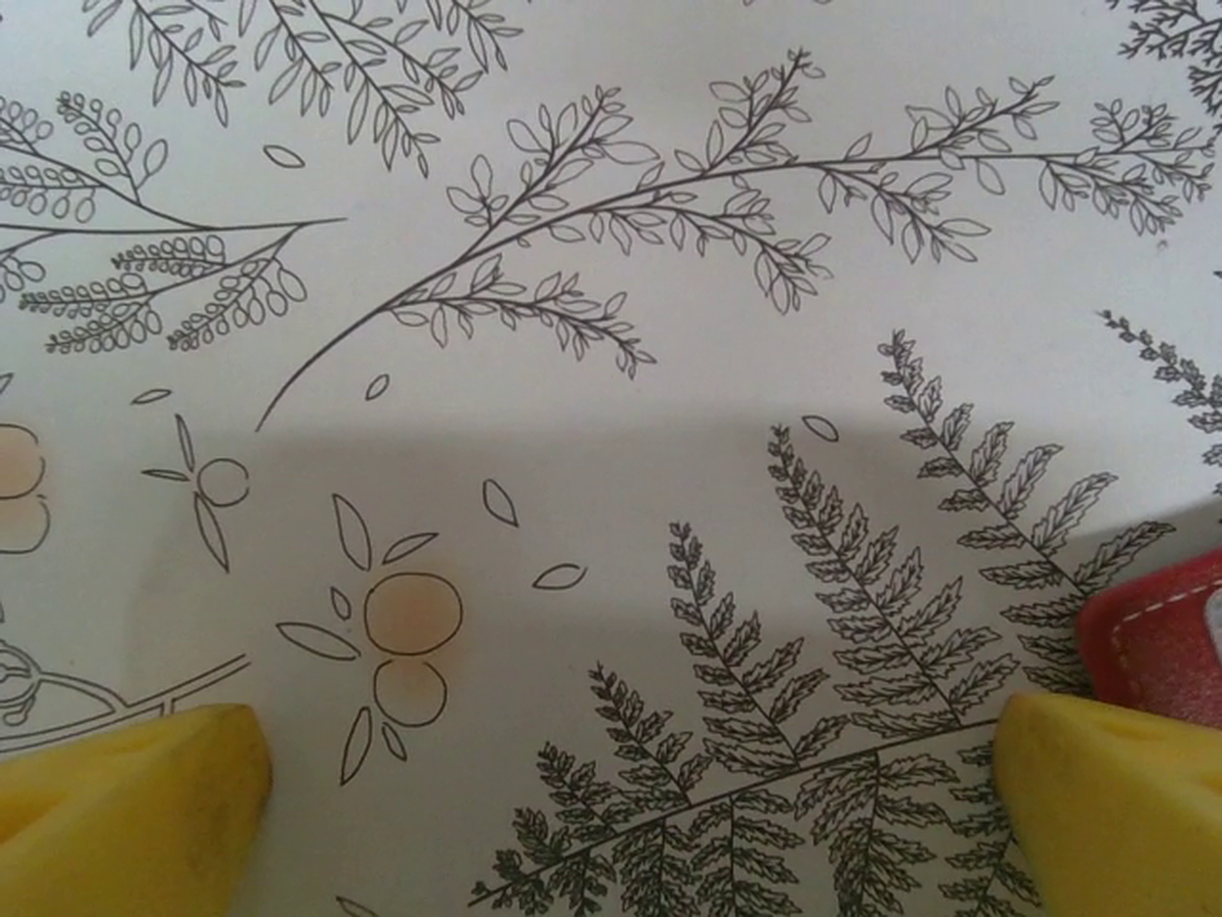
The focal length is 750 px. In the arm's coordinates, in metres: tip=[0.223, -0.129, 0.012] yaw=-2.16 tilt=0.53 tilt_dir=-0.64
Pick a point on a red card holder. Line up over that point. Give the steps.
Red card holder: at (1148, 635)
Going straight down, the gripper lands at: (631, 728)
Error right in the picture ~ 0.062 m
Error up in the picture ~ 0.011 m
Picture right, in the arm's axes = (cos(yaw), sin(yaw)) = (cos(-2.16), sin(-2.16)) = (-0.556, -0.831)
Picture up, in the arm's axes = (-sin(yaw), cos(yaw)) = (0.831, -0.556)
Move = error right * picture right + error up * picture up = 0.062 * (-0.556, -0.831) + 0.011 * (0.831, -0.556) = (-0.025, -0.058) m
Goal = tip + move = (0.223, -0.129) + (-0.025, -0.058) = (0.198, -0.187) m
Length of the move = sqrt((-0.025)**2 + (-0.058)**2) = 0.063 m
Already lined up (within 0.02 m)? 0.063 >= 0.02, so no
